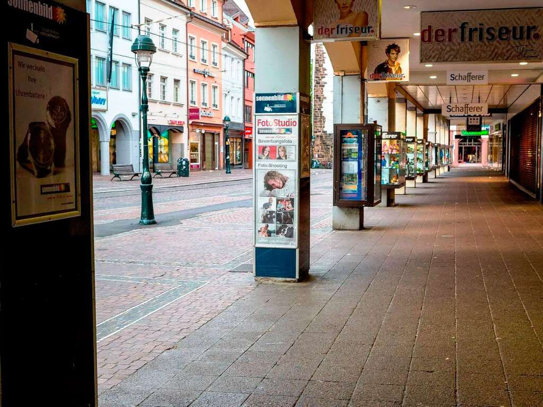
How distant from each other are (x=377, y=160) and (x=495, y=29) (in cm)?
480

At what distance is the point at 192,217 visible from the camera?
1680 cm

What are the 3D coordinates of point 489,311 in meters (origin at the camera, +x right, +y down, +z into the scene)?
(2.18, 1.09, 6.70)

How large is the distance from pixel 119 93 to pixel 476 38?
30342mm

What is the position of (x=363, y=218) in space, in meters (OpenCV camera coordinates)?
(2.08, 0.34, 15.12)

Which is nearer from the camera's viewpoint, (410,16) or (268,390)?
(268,390)

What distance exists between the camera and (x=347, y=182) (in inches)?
541

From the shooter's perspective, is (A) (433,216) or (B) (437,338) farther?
(A) (433,216)

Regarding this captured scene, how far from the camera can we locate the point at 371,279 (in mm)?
8500

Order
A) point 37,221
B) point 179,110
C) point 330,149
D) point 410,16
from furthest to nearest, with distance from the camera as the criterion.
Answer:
point 330,149, point 179,110, point 410,16, point 37,221

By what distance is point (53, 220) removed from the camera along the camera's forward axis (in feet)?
9.78

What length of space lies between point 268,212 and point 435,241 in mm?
4757

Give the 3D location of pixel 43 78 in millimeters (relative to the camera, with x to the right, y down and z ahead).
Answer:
(-983, -540, 2885)

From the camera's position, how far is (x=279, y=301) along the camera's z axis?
725 centimetres

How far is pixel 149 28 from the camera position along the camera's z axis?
135 ft

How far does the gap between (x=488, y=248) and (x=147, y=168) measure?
7848 mm

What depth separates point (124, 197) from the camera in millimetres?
23609

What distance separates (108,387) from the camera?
15.0 ft

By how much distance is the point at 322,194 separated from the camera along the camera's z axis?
86.2ft

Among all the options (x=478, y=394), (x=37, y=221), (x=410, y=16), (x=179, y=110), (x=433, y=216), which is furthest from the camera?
(x=179, y=110)

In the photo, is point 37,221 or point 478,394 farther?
point 478,394

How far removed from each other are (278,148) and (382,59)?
6.90m

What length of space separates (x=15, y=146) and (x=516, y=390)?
11.5ft
